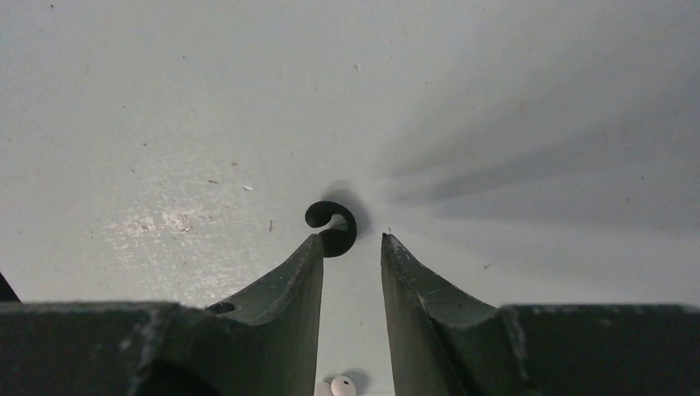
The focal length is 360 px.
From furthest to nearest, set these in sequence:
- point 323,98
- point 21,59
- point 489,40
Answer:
point 21,59, point 323,98, point 489,40

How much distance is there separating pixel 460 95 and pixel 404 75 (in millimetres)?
23

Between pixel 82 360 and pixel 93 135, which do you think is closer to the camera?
pixel 82 360

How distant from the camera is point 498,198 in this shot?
0.149m

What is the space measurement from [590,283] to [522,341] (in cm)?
15.0

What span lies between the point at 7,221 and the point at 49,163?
7.4 centimetres

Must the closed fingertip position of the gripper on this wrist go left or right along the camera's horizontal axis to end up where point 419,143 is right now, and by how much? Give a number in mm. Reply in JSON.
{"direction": "right", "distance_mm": 28}

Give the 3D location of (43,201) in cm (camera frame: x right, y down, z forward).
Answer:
(-19.7, 0.1, 22.3)

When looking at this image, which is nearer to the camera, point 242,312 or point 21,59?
point 242,312

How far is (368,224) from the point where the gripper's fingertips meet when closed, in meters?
0.022

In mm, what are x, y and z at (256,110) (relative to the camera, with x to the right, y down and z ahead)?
(-44, -40, 162)

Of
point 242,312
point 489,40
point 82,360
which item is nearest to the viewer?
point 82,360

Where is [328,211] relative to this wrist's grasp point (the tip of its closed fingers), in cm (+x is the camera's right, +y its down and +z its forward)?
(-1.1, -1.1, 1.8)

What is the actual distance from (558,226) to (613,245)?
23 mm

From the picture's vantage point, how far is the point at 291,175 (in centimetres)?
17.0

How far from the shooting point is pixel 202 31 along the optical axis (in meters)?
0.153

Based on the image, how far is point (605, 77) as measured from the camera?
0.123 metres

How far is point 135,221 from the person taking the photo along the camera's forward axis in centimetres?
20.9

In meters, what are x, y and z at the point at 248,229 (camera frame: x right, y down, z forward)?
(-0.056, 0.016, 0.189)

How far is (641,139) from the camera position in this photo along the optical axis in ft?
0.417

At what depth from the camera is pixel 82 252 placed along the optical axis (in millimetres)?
233

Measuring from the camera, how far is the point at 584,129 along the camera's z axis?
0.131m

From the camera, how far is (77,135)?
19.5 cm

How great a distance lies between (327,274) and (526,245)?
9.7 centimetres

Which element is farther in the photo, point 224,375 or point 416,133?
point 416,133

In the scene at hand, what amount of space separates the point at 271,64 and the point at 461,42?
3.06 inches

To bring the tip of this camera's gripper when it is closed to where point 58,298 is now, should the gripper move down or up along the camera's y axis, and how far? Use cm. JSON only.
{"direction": "down", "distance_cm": 5.6}
